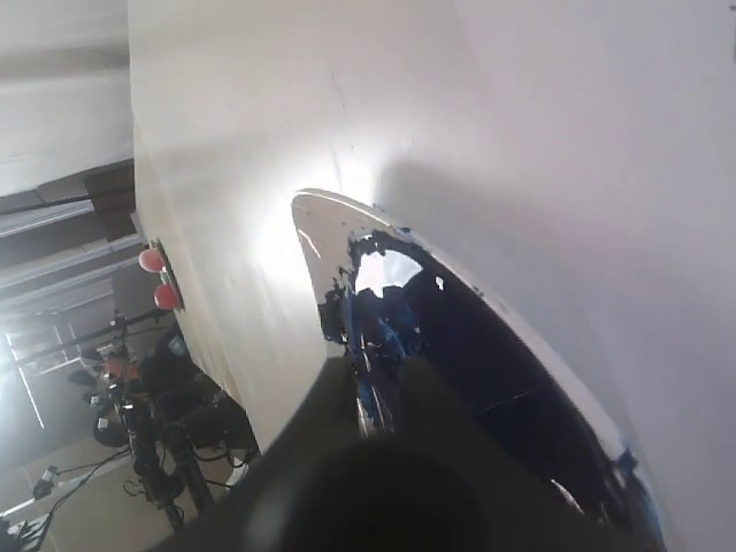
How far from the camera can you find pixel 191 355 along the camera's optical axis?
2.366 metres

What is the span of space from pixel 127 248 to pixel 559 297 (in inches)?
145.69

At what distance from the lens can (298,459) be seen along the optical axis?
81mm

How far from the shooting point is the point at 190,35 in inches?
19.95

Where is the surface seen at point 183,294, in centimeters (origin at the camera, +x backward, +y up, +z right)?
(-170.5, -13.0, -55.0)

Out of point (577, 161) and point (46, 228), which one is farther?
point (46, 228)

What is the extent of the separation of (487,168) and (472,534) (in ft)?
0.483

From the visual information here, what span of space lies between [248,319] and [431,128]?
0.578 metres

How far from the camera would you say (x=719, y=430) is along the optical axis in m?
0.146

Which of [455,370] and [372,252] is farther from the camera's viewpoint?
[372,252]

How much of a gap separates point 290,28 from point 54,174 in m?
1.740

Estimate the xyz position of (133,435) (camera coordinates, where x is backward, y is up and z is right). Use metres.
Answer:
(-1.435, -0.461, -0.584)

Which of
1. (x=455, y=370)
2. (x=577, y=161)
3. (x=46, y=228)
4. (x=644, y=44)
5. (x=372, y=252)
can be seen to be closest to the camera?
(x=644, y=44)

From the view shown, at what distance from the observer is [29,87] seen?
1.191m

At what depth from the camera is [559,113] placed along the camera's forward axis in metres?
0.157

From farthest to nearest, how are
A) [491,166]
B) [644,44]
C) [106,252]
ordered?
[106,252]
[491,166]
[644,44]

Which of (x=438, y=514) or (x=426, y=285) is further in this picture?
(x=426, y=285)

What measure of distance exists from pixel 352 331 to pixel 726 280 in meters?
0.238

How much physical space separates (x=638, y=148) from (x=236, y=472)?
175.5 centimetres

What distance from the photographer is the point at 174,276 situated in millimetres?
1821

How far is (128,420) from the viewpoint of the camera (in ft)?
4.725

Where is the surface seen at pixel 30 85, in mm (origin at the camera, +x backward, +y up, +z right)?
(-1182, 343, -695)

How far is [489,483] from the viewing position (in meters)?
0.072
